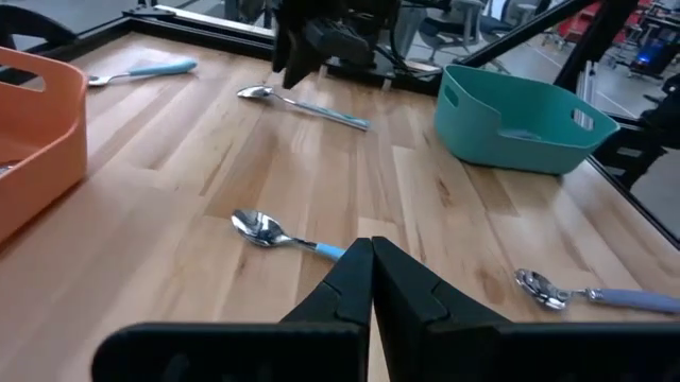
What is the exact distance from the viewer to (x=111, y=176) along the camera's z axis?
28.2cm

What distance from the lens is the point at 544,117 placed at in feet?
1.752

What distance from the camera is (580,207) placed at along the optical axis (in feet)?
1.319

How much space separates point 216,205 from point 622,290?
360 mm

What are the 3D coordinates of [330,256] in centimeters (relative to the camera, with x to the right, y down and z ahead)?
(-0.8, 4.6, 25.7)

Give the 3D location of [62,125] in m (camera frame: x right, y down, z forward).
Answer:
(-0.221, -0.054, 0.268)

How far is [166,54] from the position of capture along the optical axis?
1.639ft

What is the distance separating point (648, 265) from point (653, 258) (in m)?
0.020

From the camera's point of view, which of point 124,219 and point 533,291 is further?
point 533,291

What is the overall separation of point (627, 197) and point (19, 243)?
2.051 feet

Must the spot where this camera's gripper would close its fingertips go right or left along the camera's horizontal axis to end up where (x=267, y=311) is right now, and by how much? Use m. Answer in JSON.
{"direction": "left", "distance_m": 0.058}

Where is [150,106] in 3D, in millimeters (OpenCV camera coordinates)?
(-214, -97, 381)

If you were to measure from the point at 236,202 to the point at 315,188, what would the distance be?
74 millimetres

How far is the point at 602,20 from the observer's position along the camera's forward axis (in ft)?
1.692

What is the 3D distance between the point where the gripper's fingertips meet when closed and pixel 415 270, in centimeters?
3.0

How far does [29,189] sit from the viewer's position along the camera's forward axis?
21.8 centimetres

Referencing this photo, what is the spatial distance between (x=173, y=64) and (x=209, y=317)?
15.03 inches

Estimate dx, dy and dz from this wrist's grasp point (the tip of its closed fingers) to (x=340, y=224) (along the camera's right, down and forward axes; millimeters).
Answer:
(-12, 7, 185)

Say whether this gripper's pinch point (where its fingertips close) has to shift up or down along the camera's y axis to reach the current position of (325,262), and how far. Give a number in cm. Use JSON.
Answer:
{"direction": "down", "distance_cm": 3.2}

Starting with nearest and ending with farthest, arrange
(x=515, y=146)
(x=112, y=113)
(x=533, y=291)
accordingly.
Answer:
(x=533, y=291) < (x=112, y=113) < (x=515, y=146)

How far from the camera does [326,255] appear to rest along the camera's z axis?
25.8cm

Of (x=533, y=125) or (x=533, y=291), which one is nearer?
(x=533, y=291)

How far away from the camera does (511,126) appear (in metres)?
0.545

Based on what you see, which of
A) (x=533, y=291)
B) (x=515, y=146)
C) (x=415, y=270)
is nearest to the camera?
(x=415, y=270)

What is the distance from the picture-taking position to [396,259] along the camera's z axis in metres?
0.087

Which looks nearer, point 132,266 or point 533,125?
point 132,266

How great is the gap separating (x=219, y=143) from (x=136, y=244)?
0.477 feet
